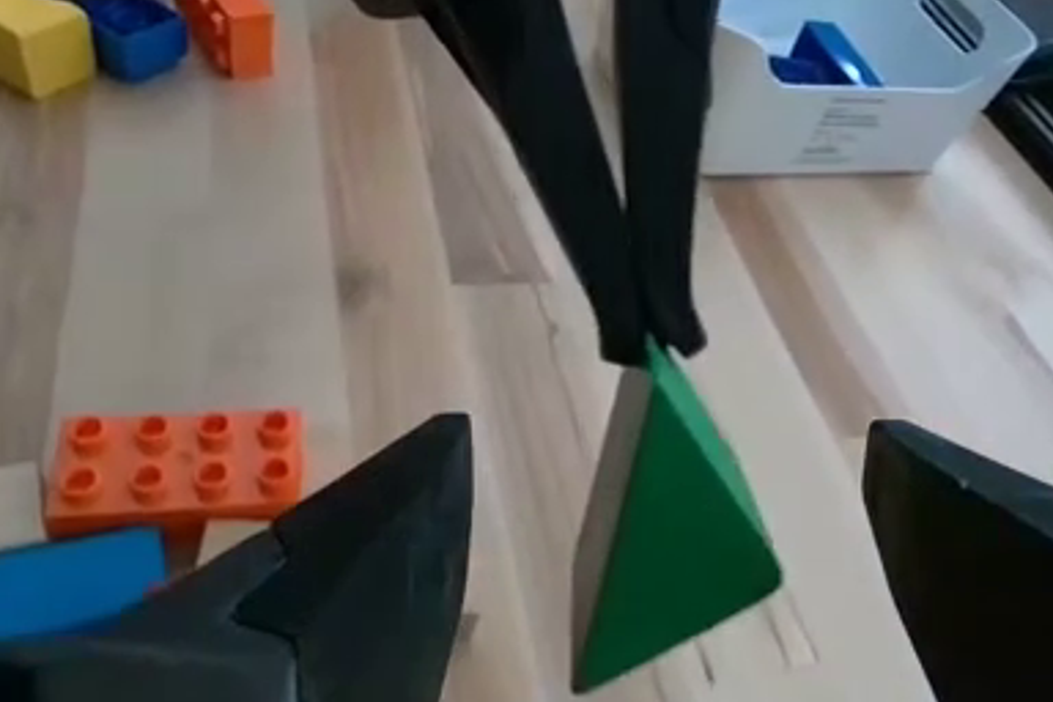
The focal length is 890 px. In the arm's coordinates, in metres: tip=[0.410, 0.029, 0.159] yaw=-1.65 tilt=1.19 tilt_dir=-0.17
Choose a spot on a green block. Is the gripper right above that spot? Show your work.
Green block: at (670, 522)
Where the gripper would land: (680, 453)
Error right in the picture ~ -0.001 m
Error up in the picture ~ -0.010 m
Picture right, in the arm's axes = (cos(yaw), sin(yaw)) = (cos(-1.65), sin(-1.65)) = (-0.079, -0.997)
Picture up, in the arm's axes = (-sin(yaw), cos(yaw)) = (0.997, -0.079)
Move = error right * picture right + error up * picture up = -0.001 * (-0.079, -0.997) + (-0.010) * (0.997, -0.079) = (-0.010, 0.002) m
Target = tip + move = (0.410, 0.029) + (-0.010, 0.002) = (0.400, 0.031) m
Length of the move = sqrt((-0.010)**2 + 0.002**2) = 0.010 m
Lined up (within 0.02 m)? 0.010 < 0.02, so yes
